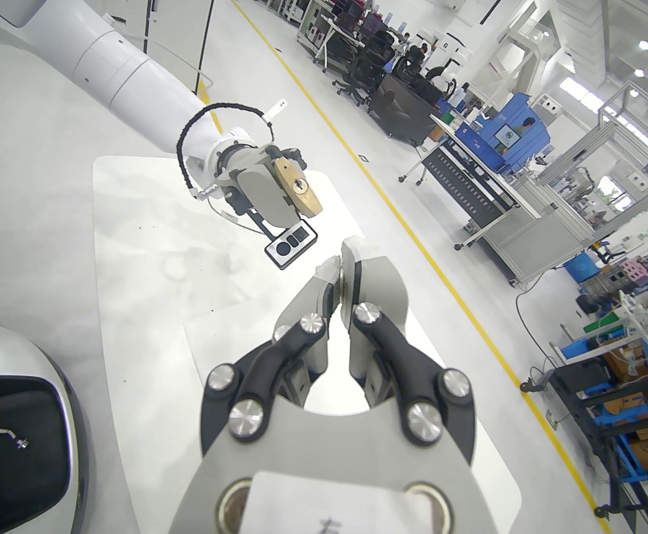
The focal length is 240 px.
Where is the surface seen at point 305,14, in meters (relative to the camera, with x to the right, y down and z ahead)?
(-0.444, -5.047, 4.701)

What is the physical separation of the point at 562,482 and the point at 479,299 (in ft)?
4.688

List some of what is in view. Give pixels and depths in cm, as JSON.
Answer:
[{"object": "thin metal key", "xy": [342, 282], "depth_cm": 11.8}]

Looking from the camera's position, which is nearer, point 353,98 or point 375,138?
point 375,138

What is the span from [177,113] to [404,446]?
0.376 meters

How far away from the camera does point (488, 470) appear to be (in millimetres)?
445

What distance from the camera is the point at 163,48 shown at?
167.6 cm

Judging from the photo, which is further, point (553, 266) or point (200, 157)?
point (553, 266)

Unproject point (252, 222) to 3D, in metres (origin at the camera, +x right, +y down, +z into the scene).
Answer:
(-0.166, -0.078, 0.545)

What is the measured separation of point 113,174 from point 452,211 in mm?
3729

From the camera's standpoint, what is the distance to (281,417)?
6.0 cm

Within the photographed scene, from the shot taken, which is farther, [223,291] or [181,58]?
[181,58]

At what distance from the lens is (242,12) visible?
4705mm

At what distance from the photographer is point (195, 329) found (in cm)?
37.0

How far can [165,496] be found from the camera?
0.832 ft

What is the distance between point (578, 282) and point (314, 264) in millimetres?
6175

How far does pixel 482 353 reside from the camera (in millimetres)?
1811

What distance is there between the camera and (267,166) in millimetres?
219
